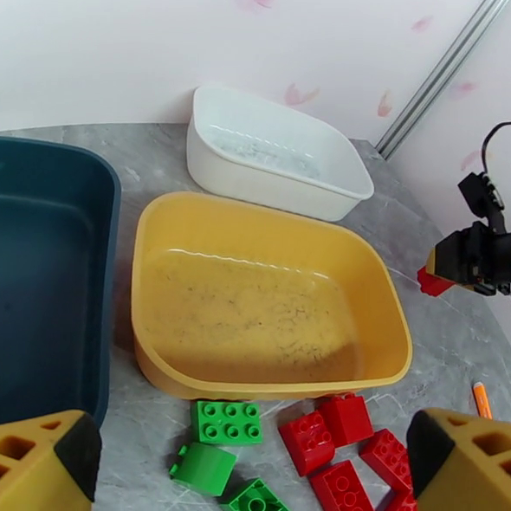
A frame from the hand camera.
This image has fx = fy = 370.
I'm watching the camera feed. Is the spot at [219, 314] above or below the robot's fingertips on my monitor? above
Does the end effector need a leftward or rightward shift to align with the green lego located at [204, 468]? left
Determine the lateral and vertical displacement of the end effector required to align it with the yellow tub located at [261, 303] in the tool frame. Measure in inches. right by 0.2 in, then down by 4.3 in
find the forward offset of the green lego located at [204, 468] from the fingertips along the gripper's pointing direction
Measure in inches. roughly 2.4 in
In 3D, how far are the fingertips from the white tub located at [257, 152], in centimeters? roughly 44.8 cm
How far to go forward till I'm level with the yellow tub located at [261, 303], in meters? roughly 0.223 m
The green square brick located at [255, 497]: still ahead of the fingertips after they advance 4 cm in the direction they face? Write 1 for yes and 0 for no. 1
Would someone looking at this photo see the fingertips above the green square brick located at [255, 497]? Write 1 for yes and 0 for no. 1
